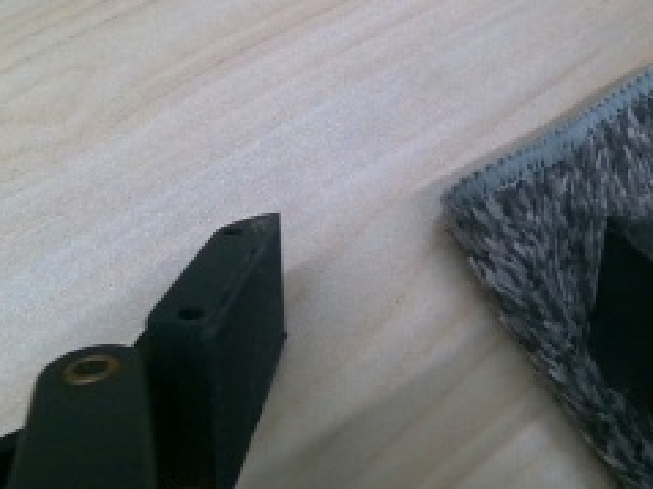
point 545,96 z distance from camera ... 125mm.
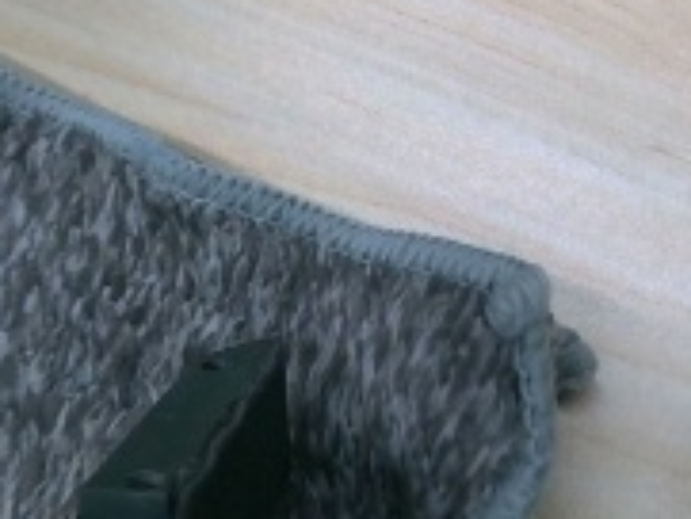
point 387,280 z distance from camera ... 111mm.
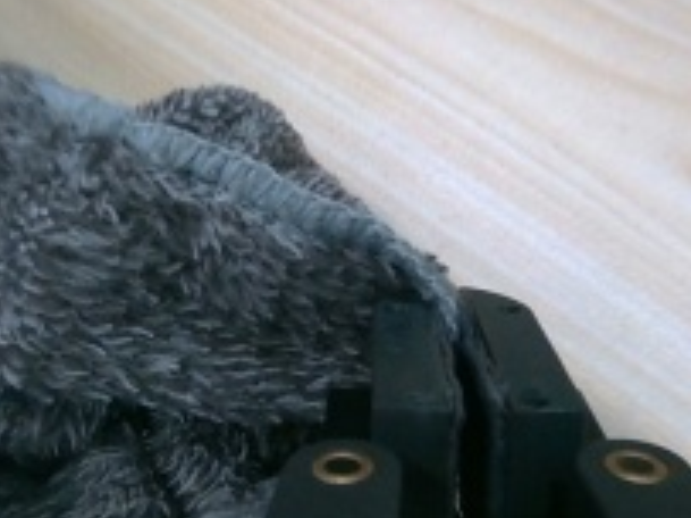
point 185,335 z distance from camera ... 103mm.
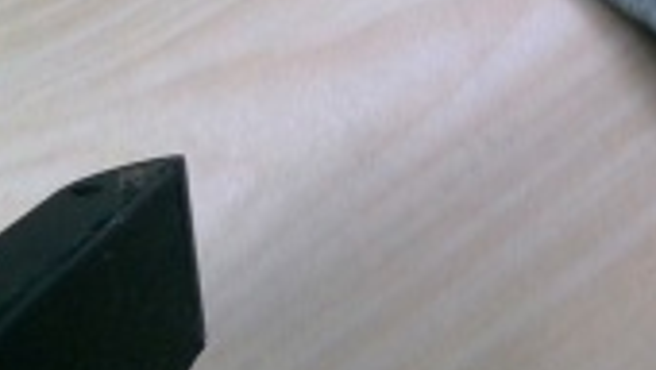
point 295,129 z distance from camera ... 155mm.
